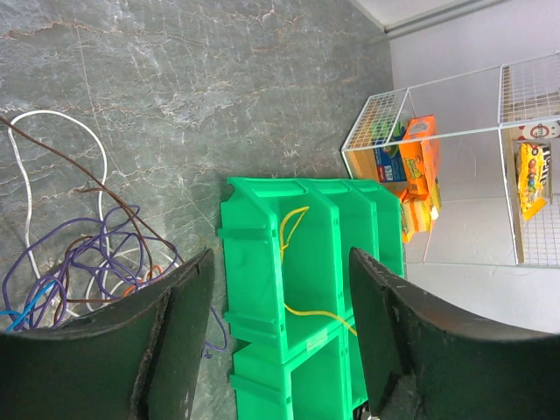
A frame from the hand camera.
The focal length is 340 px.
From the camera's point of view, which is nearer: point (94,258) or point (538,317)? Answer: point (94,258)
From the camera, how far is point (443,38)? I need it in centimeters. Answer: 80.4
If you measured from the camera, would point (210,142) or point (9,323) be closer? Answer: point (9,323)
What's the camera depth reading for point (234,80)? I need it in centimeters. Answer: 39.3
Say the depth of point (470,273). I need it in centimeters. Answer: 83.1
